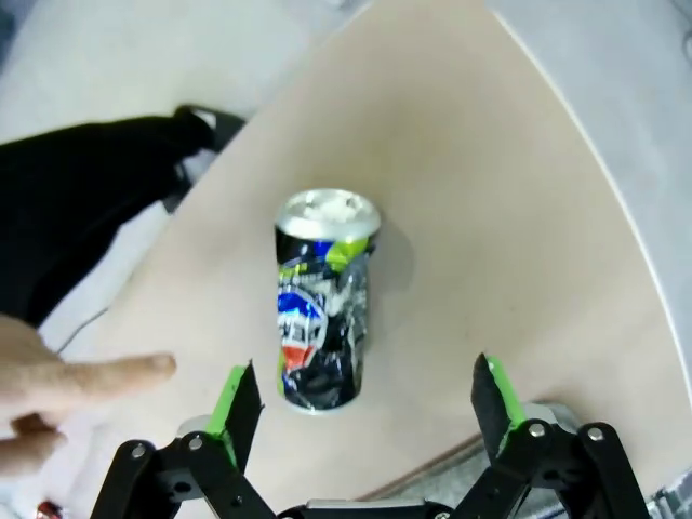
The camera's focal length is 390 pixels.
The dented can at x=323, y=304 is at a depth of 18.8 cm.
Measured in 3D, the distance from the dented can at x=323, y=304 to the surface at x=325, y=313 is 0.5 cm.
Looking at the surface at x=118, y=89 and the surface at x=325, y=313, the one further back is the surface at x=118, y=89.
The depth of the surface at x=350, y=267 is 18.3 cm.
